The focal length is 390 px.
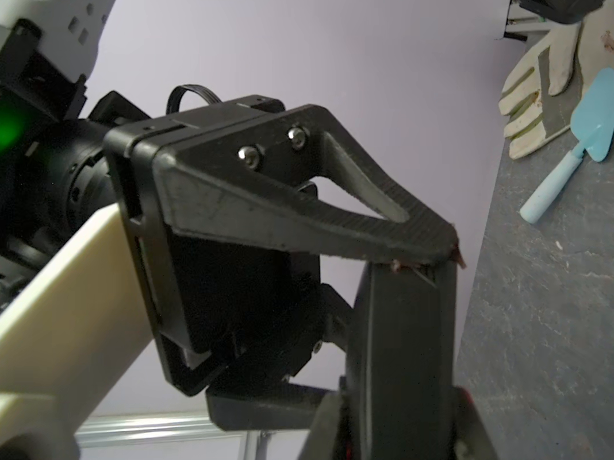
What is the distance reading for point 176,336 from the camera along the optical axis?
0.488 ft

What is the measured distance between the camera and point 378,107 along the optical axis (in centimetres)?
60.9

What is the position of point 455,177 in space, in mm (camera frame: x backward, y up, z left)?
(-647, 88, -265)

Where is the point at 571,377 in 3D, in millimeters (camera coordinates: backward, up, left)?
(-409, -160, -304)

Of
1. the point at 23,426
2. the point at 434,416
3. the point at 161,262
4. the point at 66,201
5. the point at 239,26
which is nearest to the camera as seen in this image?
the point at 434,416

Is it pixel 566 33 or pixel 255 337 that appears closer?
pixel 255 337

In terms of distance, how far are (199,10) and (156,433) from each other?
71.3 cm

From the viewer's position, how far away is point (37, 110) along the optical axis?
0.201 m

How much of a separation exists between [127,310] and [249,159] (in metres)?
0.064

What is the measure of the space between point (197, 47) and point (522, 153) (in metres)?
0.490

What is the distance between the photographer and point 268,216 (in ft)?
0.358

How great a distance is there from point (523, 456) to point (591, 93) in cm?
45.1

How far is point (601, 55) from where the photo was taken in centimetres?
34.4

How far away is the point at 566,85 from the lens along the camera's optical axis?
401 millimetres

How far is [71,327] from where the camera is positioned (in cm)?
13.0

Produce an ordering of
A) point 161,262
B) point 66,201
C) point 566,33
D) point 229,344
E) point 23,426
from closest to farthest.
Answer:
point 23,426 < point 161,262 < point 229,344 < point 66,201 < point 566,33

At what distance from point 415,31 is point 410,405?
0.596 meters

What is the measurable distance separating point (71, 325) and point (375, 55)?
1.825ft

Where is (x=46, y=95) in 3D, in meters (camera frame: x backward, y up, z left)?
(-0.209, 0.061, 0.120)

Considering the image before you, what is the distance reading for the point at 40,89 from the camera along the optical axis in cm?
20.6

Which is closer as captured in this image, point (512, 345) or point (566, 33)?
point (566, 33)

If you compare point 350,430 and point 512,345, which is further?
point 512,345

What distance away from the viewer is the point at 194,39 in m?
0.586
